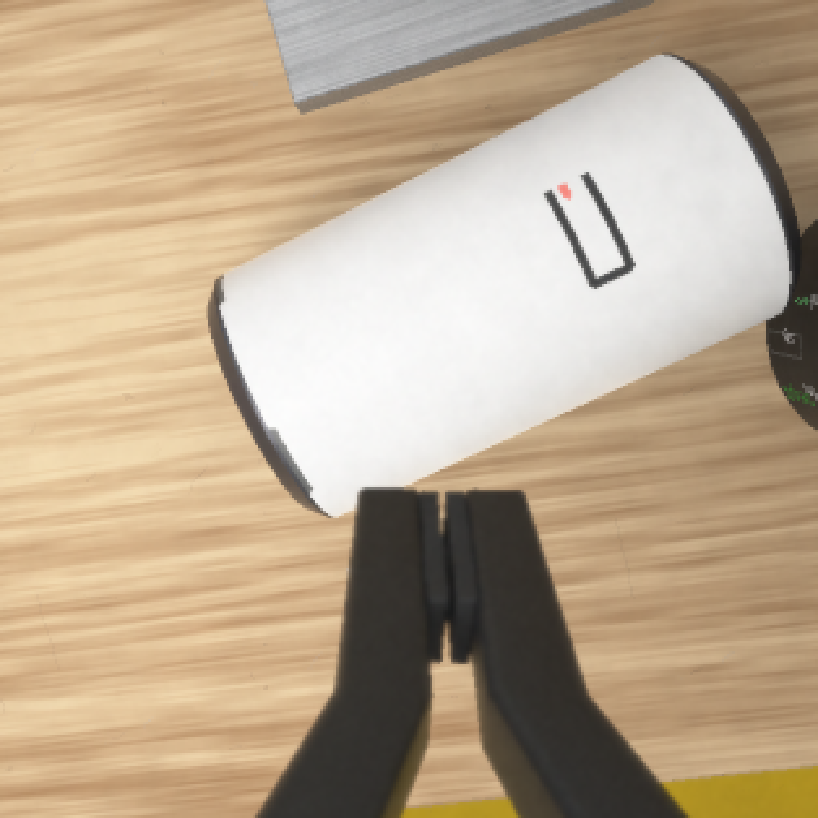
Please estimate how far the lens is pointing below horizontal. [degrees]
82

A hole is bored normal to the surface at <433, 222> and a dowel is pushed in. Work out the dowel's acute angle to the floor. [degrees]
51

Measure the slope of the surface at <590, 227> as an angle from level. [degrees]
10

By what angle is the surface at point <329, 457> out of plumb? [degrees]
63

